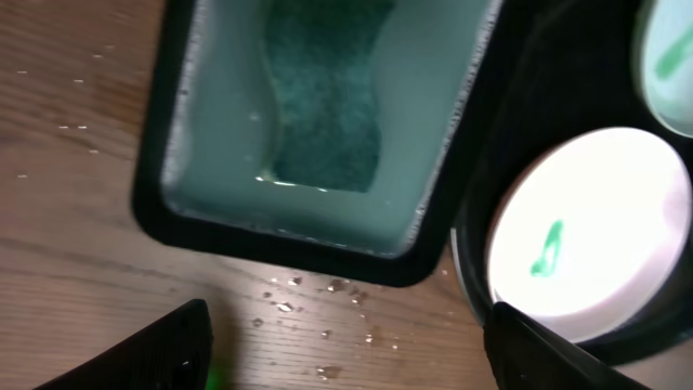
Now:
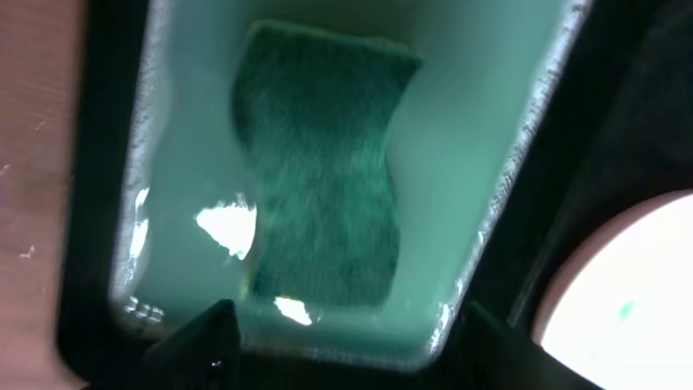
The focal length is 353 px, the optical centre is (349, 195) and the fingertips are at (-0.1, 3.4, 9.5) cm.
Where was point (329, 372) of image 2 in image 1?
[323, 253]
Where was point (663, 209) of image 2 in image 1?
[585, 138]
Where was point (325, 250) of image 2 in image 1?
[326, 139]
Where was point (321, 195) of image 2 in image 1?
[326, 97]
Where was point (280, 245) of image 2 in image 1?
[295, 135]
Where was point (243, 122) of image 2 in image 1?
[271, 41]
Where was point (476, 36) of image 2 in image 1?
out of view
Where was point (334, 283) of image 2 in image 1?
[333, 164]
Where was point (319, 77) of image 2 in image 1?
[326, 9]
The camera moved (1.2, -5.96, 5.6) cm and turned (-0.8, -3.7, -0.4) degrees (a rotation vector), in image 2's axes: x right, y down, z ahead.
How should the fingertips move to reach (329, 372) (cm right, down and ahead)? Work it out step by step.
In image 1: (323, 253)
Lens distortion: small
Without the rotation = (323, 253) rotated by (0.8, 3.7, 0.4) degrees = (345, 248)
Shift in y = 248 − 372 = -124 px
Pixels from centre = 248 − 195 = 53 px
Depth = (focal length × move down − pixels from centre × move ahead) / shift = (353 × (-5.96) − 53 × 5.6) / (-124) = (-2103.88 − 296.8) / (-124) = -2400.68 / (-124) = 19.4 cm
Right of the camera = (x − centre x) × depth / focal length = (329 − 349) × 19.4 / 353 = -1.1 cm
Down from the camera = (y − centre y) × depth / focal length = (372 − 195) × 19.4 / 353 = 9.7 cm
Offset = (right, down, depth) − fingertips = (-1.1, 9.7, 19.4) − (-0.1, 3.4, 9.5) = (-1.0, 6.3, 9.9) cm
Between the fingers? no
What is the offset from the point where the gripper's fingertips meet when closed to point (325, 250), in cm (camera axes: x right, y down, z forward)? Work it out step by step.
In image 1: (326, 139)
Lens distortion: small
Without the rotation = (326, 139) rotated by (0.8, 3.7, 0.4) degrees = (349, 134)
Shift in y = 134 − 250 = -116 px
Pixels from centre = 134 − 195 = -61 px
Depth = (focal length × move down − pixels from centre × move ahead) / shift = (353 × (-5.96) − (-61) × 5.6) / (-116) = (-2103.88 − (-341.6)) / (-116) = -1762.28 / (-116) = 15.2 cm
Right of the camera = (x − centre x) × depth / focal length = (325 − 349) × 15.2 / 353 = -1.0 cm
Down from the camera = (y − centre y) × depth / focal length = (250 − 195) × 15.2 / 353 = 2.4 cm
Offset = (right, down, depth) − fingertips = (-1.0, 2.4, 15.2) − (-0.1, 3.4, 9.5) = (-0.9, -1.0, 5.7) cm
Between the fingers? no
